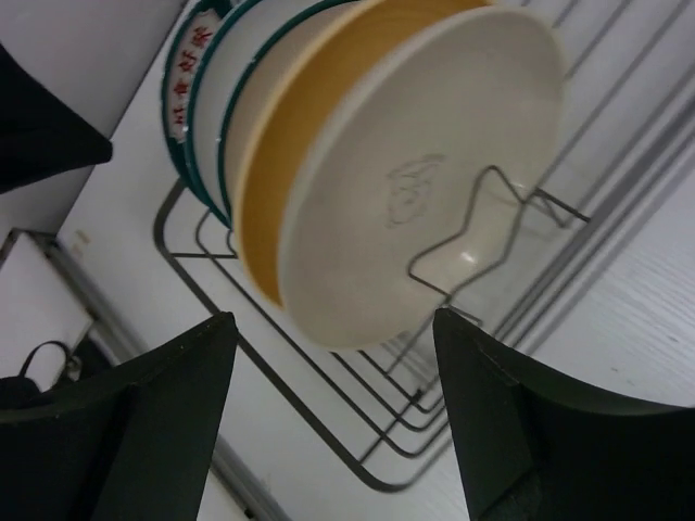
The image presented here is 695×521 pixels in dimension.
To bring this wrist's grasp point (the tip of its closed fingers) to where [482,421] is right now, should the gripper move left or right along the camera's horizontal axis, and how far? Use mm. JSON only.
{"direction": "right", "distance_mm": 35}

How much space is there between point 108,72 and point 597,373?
25.46 inches

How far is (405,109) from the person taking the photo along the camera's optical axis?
17.6 centimetres

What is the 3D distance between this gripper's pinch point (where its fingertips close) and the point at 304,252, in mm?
53

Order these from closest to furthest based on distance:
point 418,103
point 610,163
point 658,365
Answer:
point 418,103 < point 658,365 < point 610,163

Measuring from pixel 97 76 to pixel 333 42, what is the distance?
20.89 inches

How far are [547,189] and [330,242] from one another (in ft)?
0.61

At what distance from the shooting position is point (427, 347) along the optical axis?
1.078ft

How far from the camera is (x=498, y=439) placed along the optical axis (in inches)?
3.32

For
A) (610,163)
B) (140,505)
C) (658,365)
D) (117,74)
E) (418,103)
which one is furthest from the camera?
(117,74)

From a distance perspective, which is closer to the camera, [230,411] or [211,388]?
[211,388]

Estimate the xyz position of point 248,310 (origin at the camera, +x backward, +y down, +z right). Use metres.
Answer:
(-0.404, 0.044, -0.095)

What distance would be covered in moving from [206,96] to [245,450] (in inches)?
12.00

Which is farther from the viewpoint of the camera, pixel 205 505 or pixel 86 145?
pixel 205 505

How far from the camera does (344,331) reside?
246 mm

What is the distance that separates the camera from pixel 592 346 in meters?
0.28

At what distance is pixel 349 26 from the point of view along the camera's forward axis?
6.47 inches

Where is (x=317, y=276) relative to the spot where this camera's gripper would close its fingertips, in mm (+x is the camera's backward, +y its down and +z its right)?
(-62, -13, -10)

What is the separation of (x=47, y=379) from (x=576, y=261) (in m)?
0.58

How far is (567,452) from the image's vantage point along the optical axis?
58 mm

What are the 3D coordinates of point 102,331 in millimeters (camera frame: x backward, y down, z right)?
(-484, 77, -281)

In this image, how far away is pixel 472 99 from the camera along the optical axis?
8.00 inches

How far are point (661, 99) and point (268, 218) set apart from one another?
0.27 metres

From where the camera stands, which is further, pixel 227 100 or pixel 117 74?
pixel 117 74

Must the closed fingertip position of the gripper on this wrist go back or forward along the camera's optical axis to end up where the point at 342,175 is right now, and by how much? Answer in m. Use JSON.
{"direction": "forward", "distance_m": 0.029}

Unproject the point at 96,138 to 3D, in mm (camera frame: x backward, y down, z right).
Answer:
(-231, -68, -138)

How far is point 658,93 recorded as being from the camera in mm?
282
